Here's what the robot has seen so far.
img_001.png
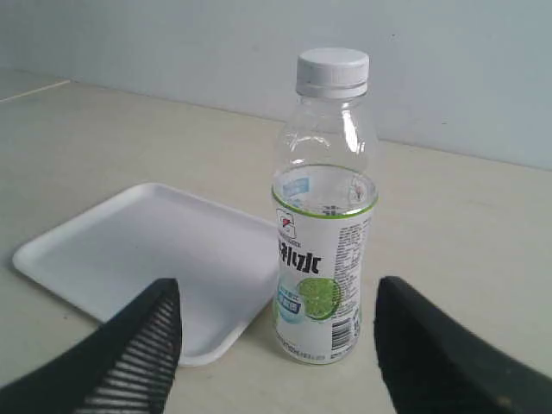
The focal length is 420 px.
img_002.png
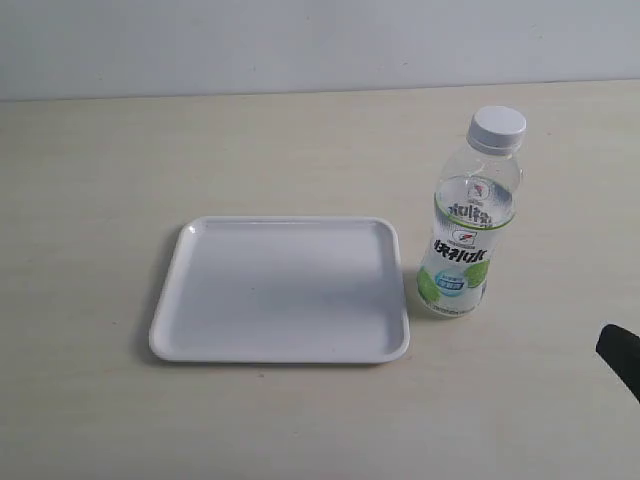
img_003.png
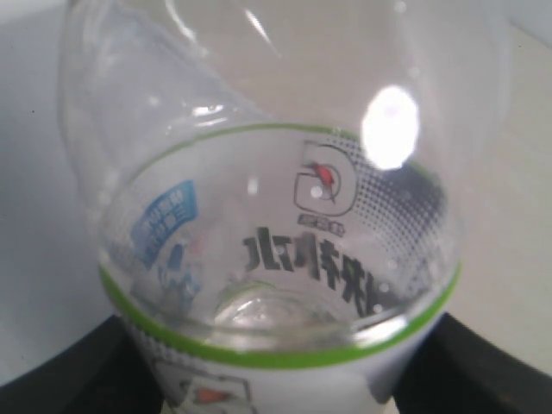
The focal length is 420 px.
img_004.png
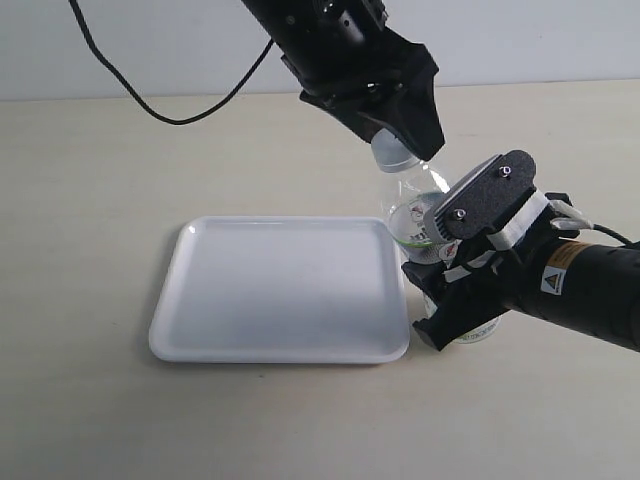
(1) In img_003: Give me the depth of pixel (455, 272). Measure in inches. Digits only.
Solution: 10.5
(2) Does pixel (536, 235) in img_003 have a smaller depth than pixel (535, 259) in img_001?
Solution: Yes.
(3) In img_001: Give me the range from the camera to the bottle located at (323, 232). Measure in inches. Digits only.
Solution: 10.5
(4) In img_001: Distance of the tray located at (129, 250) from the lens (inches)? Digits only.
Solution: 17.6
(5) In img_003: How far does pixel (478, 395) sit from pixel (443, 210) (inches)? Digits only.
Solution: 9.5
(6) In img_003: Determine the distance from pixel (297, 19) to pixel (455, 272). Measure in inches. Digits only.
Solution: 9.5
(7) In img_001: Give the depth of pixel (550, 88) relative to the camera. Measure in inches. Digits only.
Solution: 21.3
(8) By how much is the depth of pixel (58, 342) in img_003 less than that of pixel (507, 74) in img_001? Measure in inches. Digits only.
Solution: 14.0
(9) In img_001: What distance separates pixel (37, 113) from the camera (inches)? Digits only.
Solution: 30.6
